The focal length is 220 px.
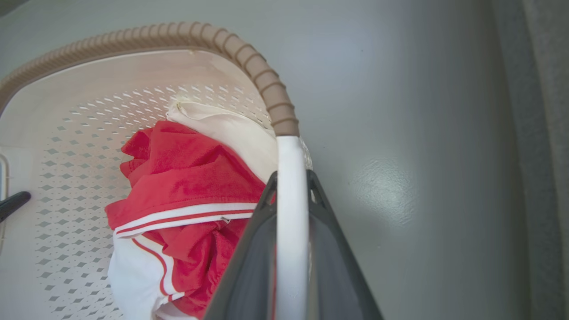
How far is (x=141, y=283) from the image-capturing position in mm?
190

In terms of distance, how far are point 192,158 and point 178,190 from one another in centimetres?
2.9

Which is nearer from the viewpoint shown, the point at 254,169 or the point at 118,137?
the point at 254,169

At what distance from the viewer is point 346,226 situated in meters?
0.215

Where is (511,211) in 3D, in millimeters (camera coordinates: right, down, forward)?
(193, 44, 176)

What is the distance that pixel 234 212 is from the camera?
6.46 inches

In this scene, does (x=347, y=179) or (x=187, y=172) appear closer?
(x=187, y=172)

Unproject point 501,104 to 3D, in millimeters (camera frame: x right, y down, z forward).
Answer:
(194, -50, 187)

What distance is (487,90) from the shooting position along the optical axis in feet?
0.627

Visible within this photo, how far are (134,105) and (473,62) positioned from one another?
12.77 inches

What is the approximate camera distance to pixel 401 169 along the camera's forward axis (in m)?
0.207

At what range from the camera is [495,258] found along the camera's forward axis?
177 millimetres

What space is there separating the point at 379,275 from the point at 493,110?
0.182m

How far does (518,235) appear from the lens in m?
0.173

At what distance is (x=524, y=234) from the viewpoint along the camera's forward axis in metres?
0.172

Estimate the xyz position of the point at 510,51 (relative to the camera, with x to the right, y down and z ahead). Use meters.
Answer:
(0.207, -0.099, 0.188)

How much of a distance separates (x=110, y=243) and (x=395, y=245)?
303mm

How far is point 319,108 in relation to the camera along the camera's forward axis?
9.36 inches

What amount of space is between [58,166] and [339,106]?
0.296 meters

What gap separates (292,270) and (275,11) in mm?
303
